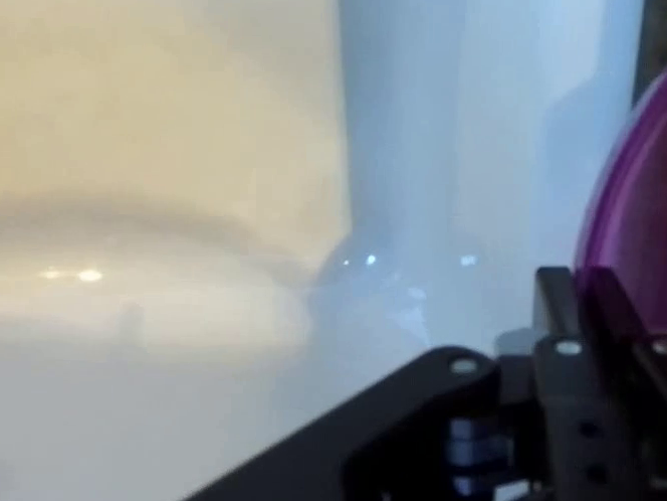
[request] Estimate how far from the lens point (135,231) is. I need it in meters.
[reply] 0.425 meters.
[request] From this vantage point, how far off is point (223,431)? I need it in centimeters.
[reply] 47.8 centimeters.
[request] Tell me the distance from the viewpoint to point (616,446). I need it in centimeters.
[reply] 9.1 centimeters.
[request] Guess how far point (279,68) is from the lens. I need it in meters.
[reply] 0.384 meters.
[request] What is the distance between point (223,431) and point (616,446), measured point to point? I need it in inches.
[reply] 16.2 inches.
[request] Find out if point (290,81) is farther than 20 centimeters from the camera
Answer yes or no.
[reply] Yes.
